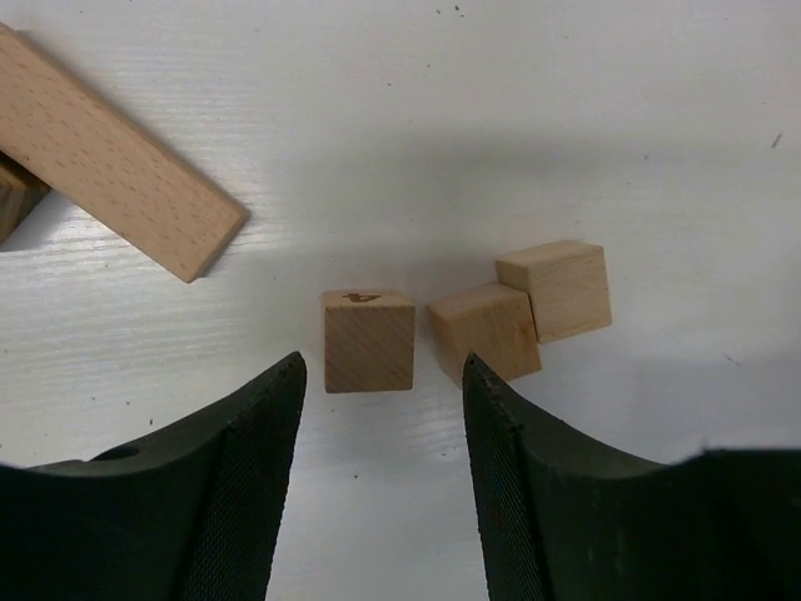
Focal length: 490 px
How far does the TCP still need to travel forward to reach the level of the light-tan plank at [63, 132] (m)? 0.050 meters
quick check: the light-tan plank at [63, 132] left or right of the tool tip left
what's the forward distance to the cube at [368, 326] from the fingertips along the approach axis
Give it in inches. 0.6 inches
